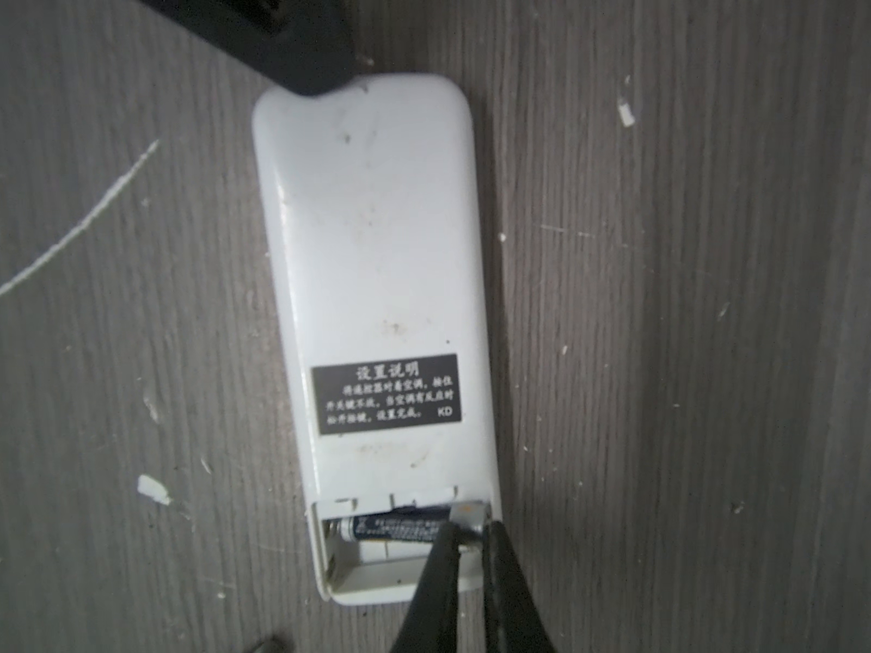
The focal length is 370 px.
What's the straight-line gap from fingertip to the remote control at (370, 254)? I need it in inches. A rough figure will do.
3 inches
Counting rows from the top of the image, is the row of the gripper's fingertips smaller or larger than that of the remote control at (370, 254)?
larger
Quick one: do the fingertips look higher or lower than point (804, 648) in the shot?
higher
